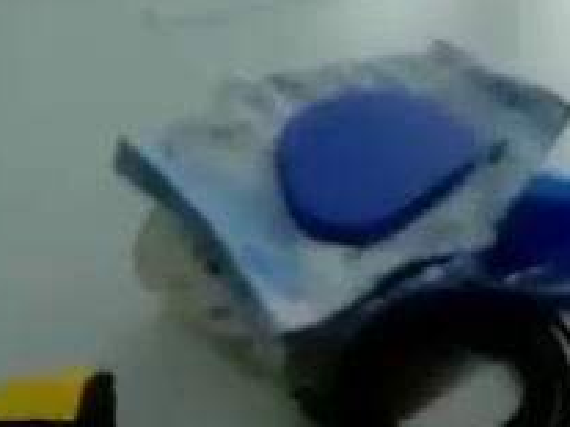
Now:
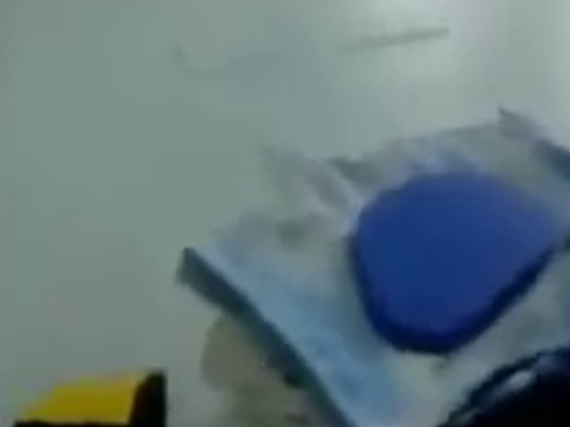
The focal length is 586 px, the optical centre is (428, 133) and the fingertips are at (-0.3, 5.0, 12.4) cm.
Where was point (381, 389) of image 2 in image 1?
[291, 271]
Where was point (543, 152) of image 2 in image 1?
[474, 78]
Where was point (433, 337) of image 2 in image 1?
[348, 230]
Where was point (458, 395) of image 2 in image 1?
[367, 281]
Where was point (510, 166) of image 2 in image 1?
[441, 88]
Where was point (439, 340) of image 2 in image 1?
[353, 233]
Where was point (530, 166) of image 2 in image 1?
[459, 89]
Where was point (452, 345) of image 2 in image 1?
[367, 239]
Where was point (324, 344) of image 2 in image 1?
[242, 229]
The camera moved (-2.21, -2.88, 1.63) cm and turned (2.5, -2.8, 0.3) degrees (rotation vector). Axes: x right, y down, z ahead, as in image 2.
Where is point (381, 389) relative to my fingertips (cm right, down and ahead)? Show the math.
In image 1: (291, 271)
Lens distortion: too large to triangulate
Depth: about 18.7 cm
Right of the camera: about -1.6 cm
Down from the camera: about 8.8 cm
Offset = (right, down, depth) - fingertips = (-1.6, 8.8, 18.7) - (-0.3, 5.0, 12.4) = (-1.3, 3.8, 6.3) cm
Between the fingers? no
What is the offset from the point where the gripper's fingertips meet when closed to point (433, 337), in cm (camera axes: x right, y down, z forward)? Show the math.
In image 1: (348, 230)
Lens distortion: too large to triangulate
Depth: about 21.2 cm
Right of the camera: about 0.2 cm
Down from the camera: about 7.7 cm
Offset = (right, down, depth) - fingertips = (0.2, 7.7, 21.2) - (-0.3, 5.0, 12.4) = (0.5, 2.7, 8.8) cm
Between the fingers? no
